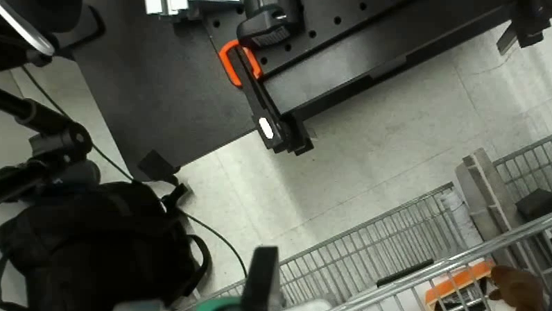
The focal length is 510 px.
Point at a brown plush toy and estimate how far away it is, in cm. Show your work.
Location: (519, 286)
Opposite edges: (510, 306), (536, 278)
Size in the image = √((536 - 510)² + (306 - 278)²) = 38 px
True size ≈ 3.5 cm
Distance = focal length × true size / size in the image = 510 × 3.5 / 38 = 47.0 cm
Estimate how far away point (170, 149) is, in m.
0.505
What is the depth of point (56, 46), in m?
0.398
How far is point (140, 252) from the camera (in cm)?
113.2
